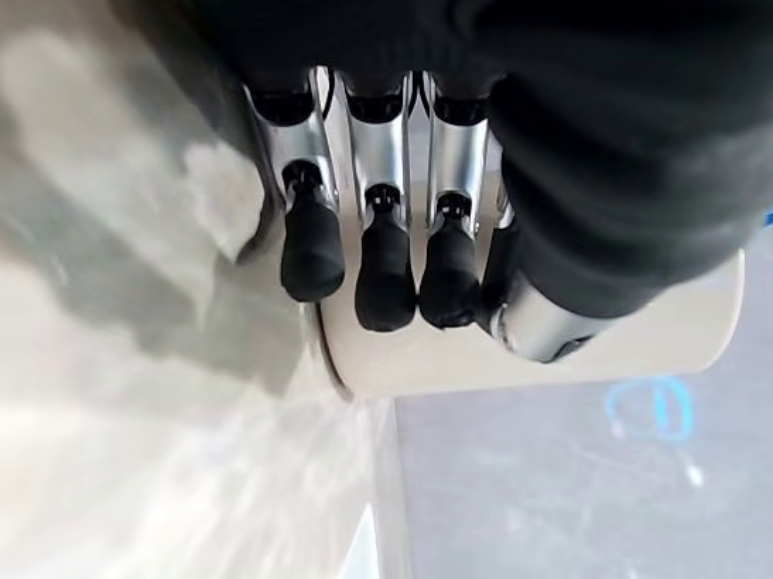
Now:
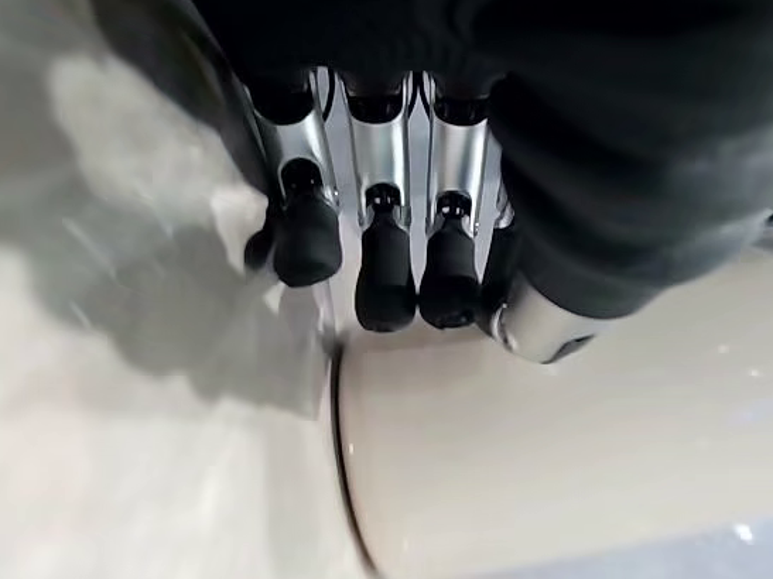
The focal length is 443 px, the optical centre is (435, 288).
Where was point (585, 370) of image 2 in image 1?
hidden
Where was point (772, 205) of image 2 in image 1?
on the gripper
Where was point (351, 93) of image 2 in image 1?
on the gripper
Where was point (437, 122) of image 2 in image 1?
on the gripper
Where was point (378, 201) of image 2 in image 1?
on the gripper
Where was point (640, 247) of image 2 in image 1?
on the gripper
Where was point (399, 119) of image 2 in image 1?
on the gripper
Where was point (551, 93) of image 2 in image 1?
on the gripper
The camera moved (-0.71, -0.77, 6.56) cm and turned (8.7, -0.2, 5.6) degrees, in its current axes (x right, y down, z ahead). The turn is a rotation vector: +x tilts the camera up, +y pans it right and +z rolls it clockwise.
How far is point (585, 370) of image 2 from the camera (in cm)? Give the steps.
Same point in image 1: hidden, so can't triangulate
Estimated depth ~ 15.6 cm
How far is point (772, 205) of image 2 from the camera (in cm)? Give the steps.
Same point in image 1: it moves with the camera, so can't triangulate
Estimated depth ~ 5.5 cm
